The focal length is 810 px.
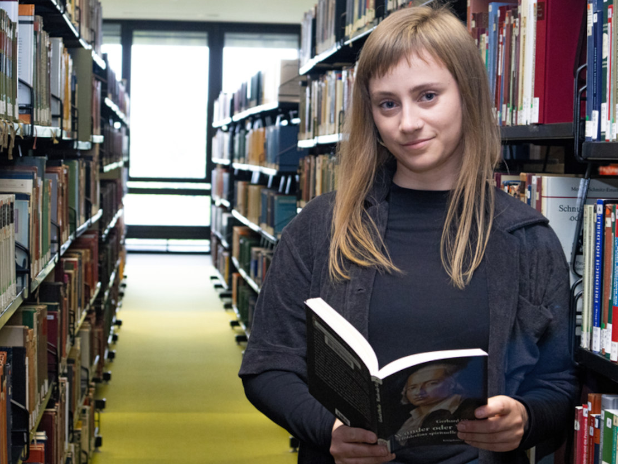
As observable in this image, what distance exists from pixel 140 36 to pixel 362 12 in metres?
8.14

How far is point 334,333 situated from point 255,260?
4.81 metres

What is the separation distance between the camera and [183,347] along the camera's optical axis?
6.17m

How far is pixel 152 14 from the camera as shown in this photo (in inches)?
415

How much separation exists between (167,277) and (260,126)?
2606mm

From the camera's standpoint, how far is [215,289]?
8727 millimetres

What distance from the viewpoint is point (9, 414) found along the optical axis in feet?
6.60

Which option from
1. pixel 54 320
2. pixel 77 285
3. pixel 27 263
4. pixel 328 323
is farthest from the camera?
pixel 77 285

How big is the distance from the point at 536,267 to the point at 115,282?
5814mm

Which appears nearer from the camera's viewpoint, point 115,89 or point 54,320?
point 54,320

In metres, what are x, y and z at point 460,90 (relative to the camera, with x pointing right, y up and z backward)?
(0.25, 0.23, -1.32)

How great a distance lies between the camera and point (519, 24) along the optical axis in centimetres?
180

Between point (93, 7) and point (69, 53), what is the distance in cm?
108

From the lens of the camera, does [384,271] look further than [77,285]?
No

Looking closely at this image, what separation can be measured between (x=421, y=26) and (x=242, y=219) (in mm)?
5892

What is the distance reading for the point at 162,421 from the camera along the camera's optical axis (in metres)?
4.45

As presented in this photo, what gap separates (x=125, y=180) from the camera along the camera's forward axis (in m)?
9.73

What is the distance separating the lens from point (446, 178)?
138 cm

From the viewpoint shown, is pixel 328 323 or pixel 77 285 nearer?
pixel 328 323

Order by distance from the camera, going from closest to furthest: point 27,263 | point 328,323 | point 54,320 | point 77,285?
1. point 328,323
2. point 27,263
3. point 54,320
4. point 77,285

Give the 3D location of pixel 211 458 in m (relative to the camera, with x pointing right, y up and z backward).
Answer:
(-0.47, -1.09, -3.92)

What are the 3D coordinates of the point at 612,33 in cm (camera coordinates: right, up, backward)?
(52, 34, -139)

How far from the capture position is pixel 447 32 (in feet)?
4.26
